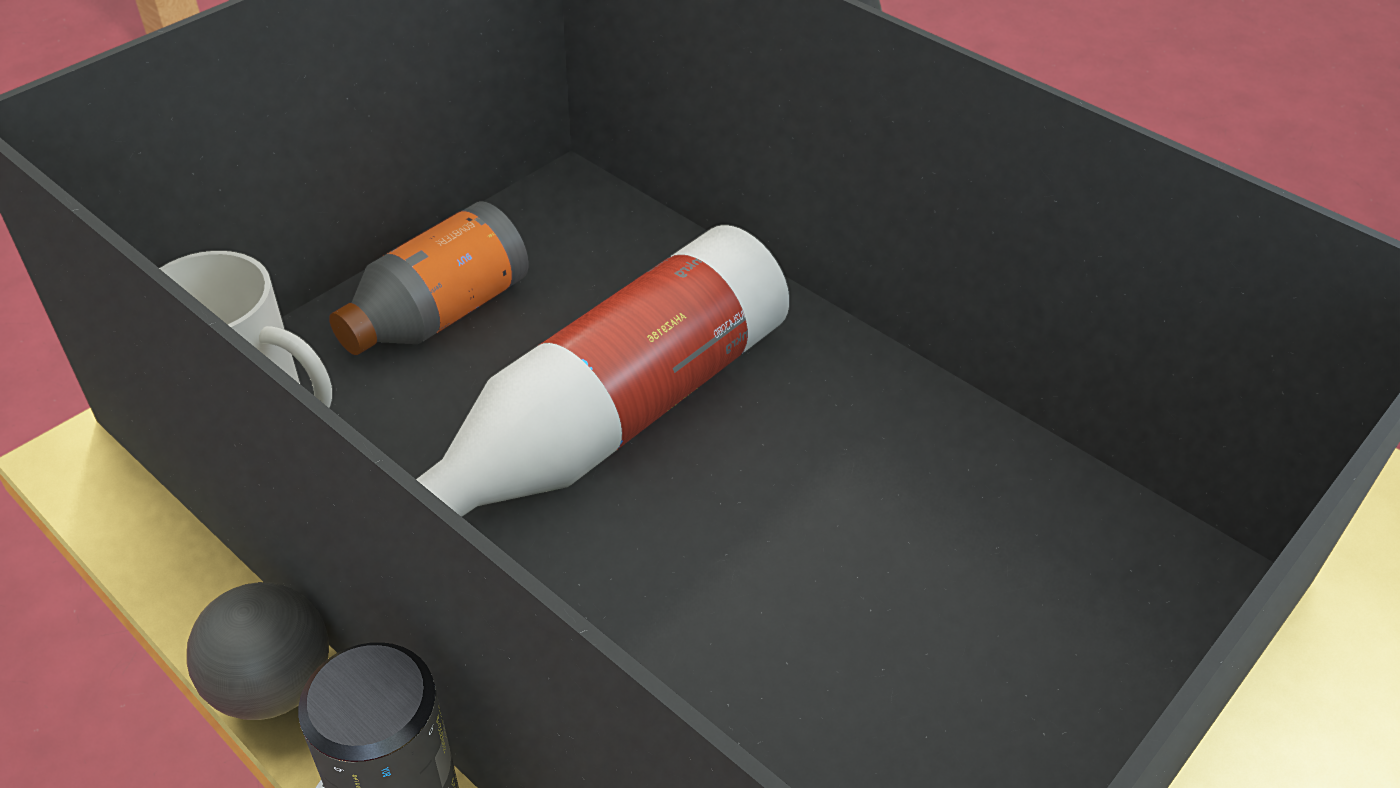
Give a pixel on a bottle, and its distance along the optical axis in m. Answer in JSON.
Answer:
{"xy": [613, 372], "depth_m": 0.719}

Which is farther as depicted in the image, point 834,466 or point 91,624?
point 91,624

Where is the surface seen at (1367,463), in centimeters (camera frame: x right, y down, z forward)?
(25.4, 2.6, 48.6)

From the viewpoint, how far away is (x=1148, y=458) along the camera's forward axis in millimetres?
746

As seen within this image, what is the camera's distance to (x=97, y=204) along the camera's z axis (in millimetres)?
701

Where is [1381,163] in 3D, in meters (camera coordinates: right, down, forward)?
(1.114, -0.377, 2.089)

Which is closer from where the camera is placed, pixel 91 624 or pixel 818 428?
pixel 818 428

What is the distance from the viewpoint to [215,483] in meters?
0.657

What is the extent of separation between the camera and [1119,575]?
71.4 cm

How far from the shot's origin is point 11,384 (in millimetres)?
1670

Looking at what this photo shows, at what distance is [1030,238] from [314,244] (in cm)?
45.3

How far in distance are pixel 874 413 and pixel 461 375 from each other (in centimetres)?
26.2

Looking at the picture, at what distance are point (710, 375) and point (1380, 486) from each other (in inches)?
16.06

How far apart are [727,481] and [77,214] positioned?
371 mm

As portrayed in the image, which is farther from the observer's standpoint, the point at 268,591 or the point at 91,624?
the point at 91,624

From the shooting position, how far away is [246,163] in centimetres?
76.2

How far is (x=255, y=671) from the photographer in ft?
1.969

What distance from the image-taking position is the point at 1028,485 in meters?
0.758
